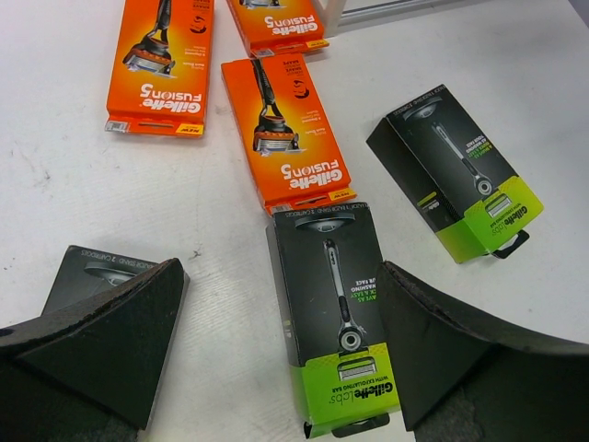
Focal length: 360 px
1. Trimming the picture strip by strip from its bottom, does the orange razor pack located at [274, 27] survive longer than the black-and-lime pack located at [467, 192]?
yes
2. Which of the orange razor pack located at [274, 27] or the black-and-lime pack located at [467, 192] would a wiper moving downward from the image's top border reach sooner?
the orange razor pack
3. Moving a pointer rightward across the image, is the black-and-lime pack located at [467, 192] reached after the orange razor pack located at [274, 27]?
yes
4. A person stands opposite the camera, facing it. Is 'reach right from the orange razor pack located at [274, 27]' the right advice for getting the black-and-lime pack located at [467, 192]?
no
